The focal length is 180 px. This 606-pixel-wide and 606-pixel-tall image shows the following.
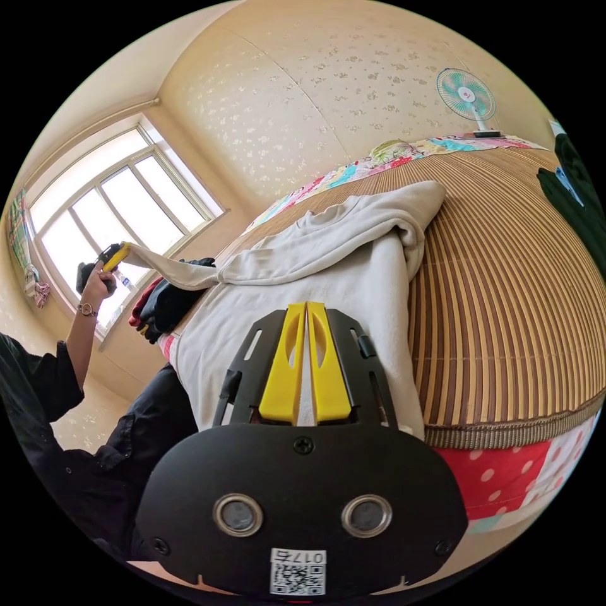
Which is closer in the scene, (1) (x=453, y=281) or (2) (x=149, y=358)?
(1) (x=453, y=281)

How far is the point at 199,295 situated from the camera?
2.368 ft

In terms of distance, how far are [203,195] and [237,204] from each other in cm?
49.9

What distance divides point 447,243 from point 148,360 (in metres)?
2.15

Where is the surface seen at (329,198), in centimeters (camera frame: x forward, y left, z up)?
(68.9, -11.7, 48.8)

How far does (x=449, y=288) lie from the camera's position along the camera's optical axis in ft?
0.46

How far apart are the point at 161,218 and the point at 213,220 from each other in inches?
27.15

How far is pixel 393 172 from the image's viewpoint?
0.54 meters

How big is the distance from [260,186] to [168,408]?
7.899 feet

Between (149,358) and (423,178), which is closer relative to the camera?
(423,178)

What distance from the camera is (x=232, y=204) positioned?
2.09m

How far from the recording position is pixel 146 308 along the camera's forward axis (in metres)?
0.62

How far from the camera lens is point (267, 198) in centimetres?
202.2

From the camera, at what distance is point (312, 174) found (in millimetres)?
1583

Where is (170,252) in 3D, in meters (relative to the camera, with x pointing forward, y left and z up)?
(1.649, 1.545, 0.647)

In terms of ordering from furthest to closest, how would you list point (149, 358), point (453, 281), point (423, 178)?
point (149, 358) > point (423, 178) > point (453, 281)

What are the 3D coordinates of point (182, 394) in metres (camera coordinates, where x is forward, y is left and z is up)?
(0.453, 0.392, -0.279)

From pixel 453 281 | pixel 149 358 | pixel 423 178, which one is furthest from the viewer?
pixel 149 358

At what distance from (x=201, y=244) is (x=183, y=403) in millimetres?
1912

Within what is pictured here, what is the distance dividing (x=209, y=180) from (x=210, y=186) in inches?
3.79

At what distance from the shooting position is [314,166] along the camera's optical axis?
150.3 cm

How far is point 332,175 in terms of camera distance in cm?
132.4
